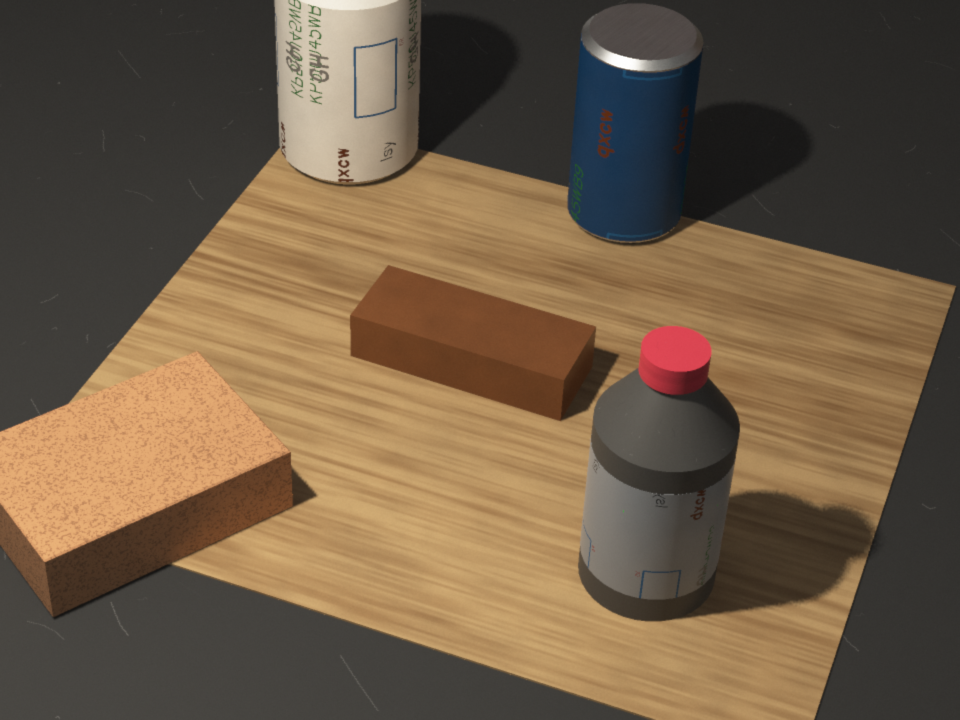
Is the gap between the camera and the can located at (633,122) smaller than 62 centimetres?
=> No.
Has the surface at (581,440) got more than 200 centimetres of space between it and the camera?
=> No.
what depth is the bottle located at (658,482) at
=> The distance from the camera to the bottle located at (658,482) is 84.8 centimetres.
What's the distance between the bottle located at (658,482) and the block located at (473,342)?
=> Straight-line distance, the bottle located at (658,482) to the block located at (473,342): 18.9 centimetres.
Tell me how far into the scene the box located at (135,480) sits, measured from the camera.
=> In camera coordinates, the box located at (135,480) has a depth of 90.9 centimetres.
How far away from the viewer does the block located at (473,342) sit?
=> Relative to the camera, the block located at (473,342) sits at a depth of 100.8 centimetres.
